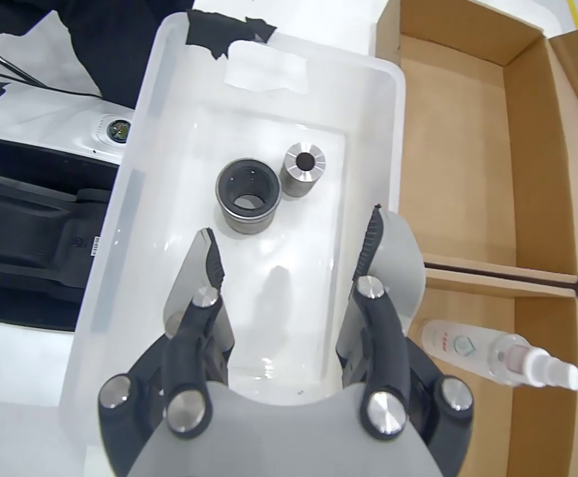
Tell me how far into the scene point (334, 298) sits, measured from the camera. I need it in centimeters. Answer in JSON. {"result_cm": 27.5}
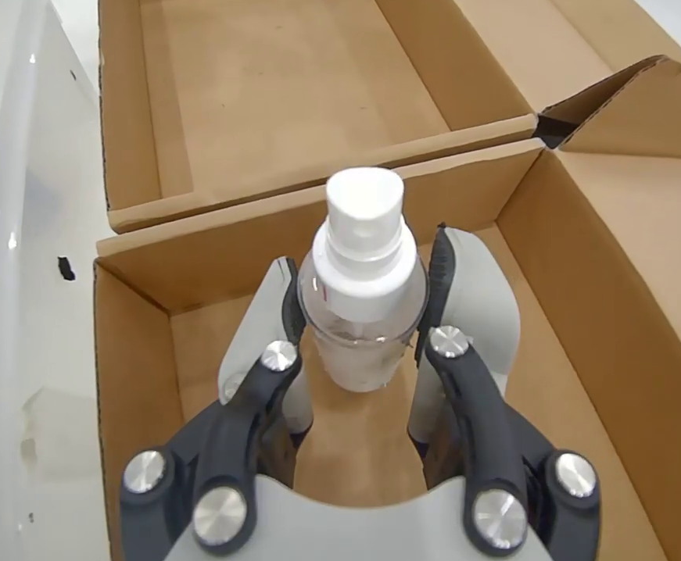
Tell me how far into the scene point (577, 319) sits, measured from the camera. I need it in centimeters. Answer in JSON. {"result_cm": 18.4}
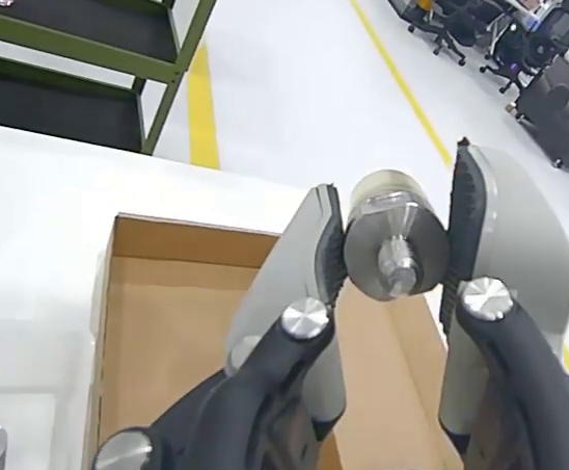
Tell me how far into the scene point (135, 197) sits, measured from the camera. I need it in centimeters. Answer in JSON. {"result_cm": 73.3}
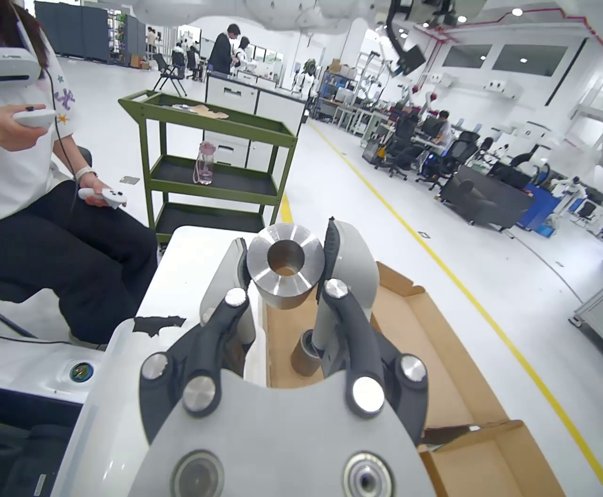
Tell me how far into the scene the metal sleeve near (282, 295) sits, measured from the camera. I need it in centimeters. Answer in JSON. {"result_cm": 10.1}
